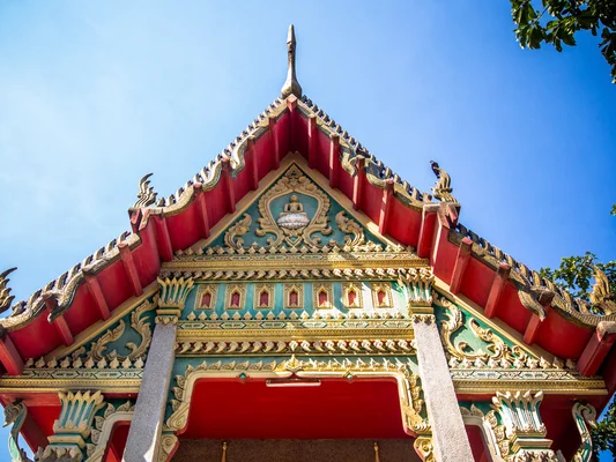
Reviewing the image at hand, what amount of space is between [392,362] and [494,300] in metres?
1.38

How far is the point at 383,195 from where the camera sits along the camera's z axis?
28.2 ft

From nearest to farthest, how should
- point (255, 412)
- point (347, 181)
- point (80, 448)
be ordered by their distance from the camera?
point (80, 448) → point (255, 412) → point (347, 181)

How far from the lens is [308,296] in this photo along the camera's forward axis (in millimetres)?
7922

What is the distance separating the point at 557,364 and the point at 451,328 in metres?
1.16

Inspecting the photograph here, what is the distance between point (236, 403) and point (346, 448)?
58.1 inches

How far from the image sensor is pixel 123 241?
757 centimetres

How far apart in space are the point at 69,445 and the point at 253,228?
3772mm

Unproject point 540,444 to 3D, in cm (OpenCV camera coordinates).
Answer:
(219, 201, 629)

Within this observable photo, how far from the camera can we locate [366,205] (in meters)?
9.01

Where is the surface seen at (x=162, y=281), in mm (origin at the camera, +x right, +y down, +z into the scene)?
(-1745, 602, 7990)

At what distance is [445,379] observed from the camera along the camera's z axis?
686 centimetres

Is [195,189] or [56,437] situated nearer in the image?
[56,437]

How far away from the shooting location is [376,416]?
25.4 ft

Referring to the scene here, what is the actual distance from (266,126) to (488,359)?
4436mm

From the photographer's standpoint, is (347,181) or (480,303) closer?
(480,303)

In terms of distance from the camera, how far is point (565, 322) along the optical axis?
6926 mm

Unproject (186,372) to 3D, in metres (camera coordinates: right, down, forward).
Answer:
(-1.28, 1.50, 7.06)

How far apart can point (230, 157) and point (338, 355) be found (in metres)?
3.10

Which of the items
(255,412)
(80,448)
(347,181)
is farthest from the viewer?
(347,181)

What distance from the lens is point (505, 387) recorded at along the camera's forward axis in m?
6.83

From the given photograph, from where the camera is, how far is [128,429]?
22.8 feet

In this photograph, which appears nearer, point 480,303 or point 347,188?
point 480,303
